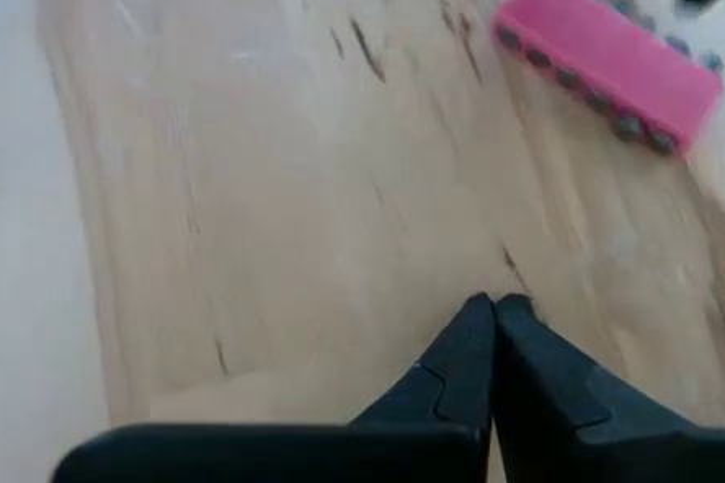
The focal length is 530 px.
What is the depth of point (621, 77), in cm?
10.6
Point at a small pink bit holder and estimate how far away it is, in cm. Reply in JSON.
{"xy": [609, 56], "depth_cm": 10.6}
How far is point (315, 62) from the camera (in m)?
0.114
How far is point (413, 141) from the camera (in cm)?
11.2
